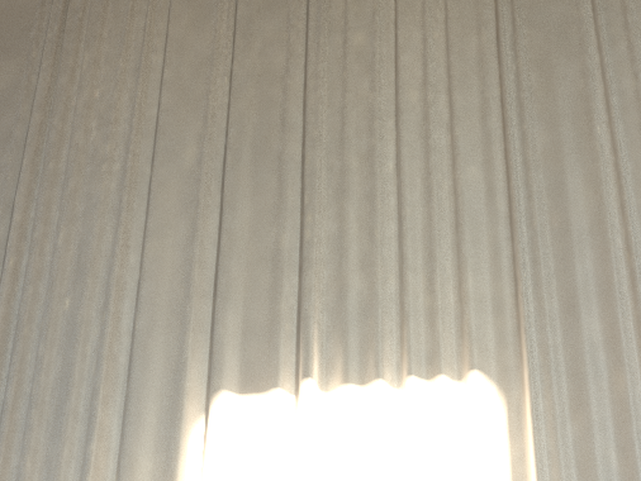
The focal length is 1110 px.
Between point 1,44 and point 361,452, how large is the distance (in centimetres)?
469

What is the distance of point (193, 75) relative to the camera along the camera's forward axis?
8528mm

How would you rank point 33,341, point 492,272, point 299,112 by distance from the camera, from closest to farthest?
point 492,272
point 33,341
point 299,112

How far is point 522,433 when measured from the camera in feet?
20.9

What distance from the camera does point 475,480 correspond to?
623cm

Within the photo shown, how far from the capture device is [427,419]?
6.55 meters

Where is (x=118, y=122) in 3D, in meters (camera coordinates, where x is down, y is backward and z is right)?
(-0.85, -8.44, -1.48)

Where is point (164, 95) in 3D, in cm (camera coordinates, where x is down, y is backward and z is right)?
(-105, -844, -114)

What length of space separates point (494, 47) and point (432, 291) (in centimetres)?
205

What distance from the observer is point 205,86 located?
842cm

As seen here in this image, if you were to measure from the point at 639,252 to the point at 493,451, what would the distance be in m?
1.60

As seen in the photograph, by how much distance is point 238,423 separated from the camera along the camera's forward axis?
6807mm

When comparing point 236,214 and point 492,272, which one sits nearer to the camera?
point 492,272

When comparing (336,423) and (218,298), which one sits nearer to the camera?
(336,423)

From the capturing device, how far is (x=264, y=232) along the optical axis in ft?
24.9

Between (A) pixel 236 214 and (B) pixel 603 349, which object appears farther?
(A) pixel 236 214

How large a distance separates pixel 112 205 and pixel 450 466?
319 centimetres

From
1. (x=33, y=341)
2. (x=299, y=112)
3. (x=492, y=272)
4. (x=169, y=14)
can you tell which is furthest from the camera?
(x=169, y=14)

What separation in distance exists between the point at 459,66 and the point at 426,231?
1.37 meters

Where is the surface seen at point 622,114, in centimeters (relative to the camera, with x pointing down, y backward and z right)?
(-84, -749, 202)

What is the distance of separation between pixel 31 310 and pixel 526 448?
3.47 metres

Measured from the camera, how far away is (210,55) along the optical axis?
8588 mm

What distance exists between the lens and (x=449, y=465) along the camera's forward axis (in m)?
6.34
